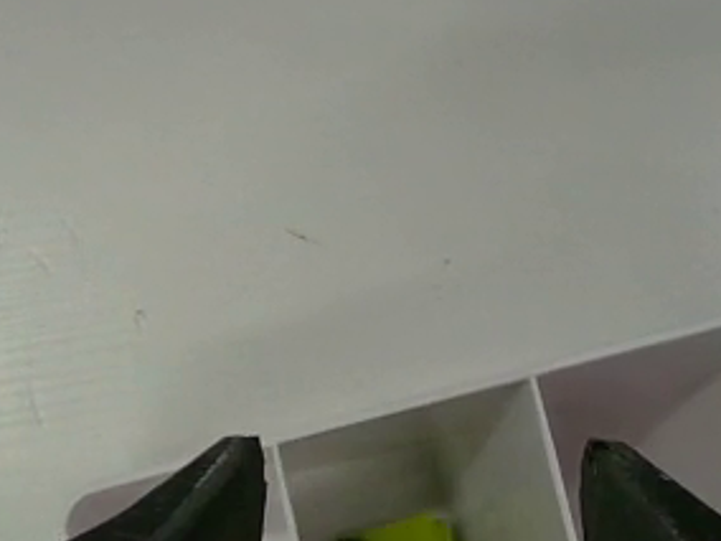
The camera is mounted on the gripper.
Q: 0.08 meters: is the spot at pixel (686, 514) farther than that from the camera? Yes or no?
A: yes
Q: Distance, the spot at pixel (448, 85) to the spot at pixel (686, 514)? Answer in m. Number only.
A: 0.237
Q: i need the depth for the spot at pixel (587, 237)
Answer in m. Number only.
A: 0.319
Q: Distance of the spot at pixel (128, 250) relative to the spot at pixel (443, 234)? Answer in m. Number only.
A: 0.095
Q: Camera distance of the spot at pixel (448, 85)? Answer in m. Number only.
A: 0.326
